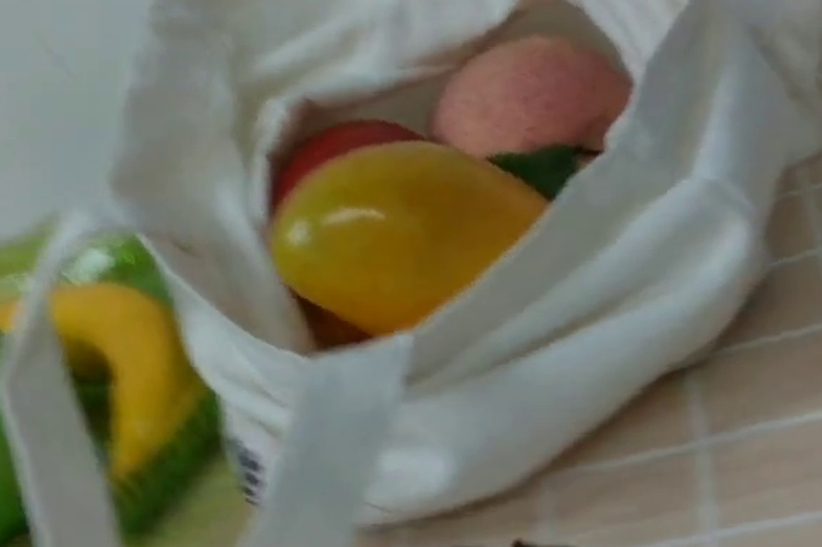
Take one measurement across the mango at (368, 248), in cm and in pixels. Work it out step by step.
Actual size ≈ 6.7 cm
Opposite edges: (310, 303), (468, 156)
Size in pixels = √((468 − 310)² + (303 − 156)²) = 216 px
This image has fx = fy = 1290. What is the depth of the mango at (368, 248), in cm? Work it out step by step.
Distance from the camera = focal length × actual size ÷ size in pixels = 1290 × 6.7 ÷ 216 = 40.0 cm
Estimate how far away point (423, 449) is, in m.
0.358
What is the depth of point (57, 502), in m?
0.399
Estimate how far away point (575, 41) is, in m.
0.474
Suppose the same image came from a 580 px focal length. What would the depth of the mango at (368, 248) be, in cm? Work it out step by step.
Distance from the camera = focal length × actual size ÷ size in pixels = 580 × 6.7 ÷ 216 = 18.0 cm
